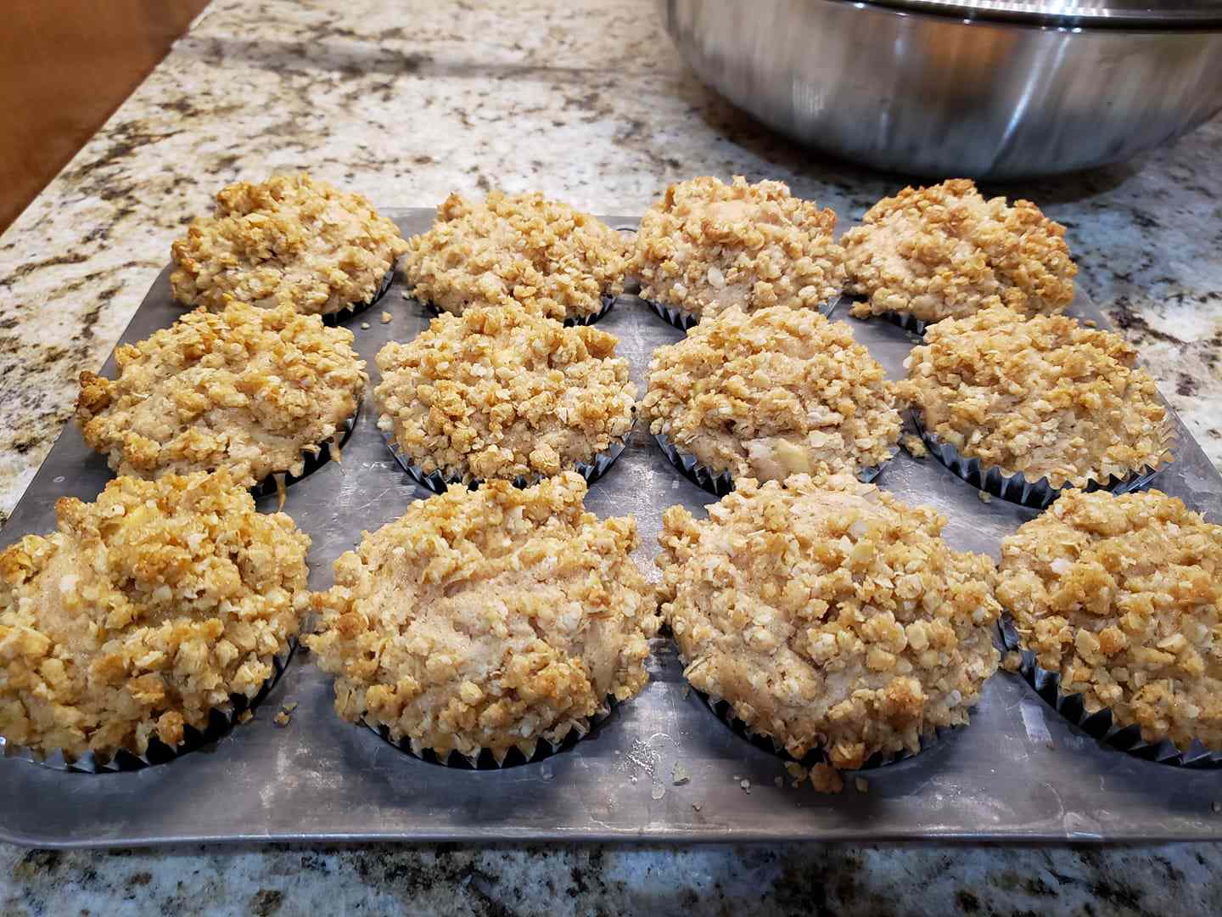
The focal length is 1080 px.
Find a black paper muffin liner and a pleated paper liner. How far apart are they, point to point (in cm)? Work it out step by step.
Black paper muffin liner: at (505, 757), depth ≈ 25.3 cm
Pleated paper liner: at (815, 753), depth ≈ 25.6 cm
Offset in the image plane ≈ 7.3 cm
Depth offset = 25.6 - 25.3 = 0.3 cm
Distance = √(offset in the image plane² + depth offset²) = √(7.3² + 0.3²) = 7.3 cm
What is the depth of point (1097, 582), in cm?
26.4
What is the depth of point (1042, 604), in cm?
27.2
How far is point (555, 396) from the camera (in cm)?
31.6
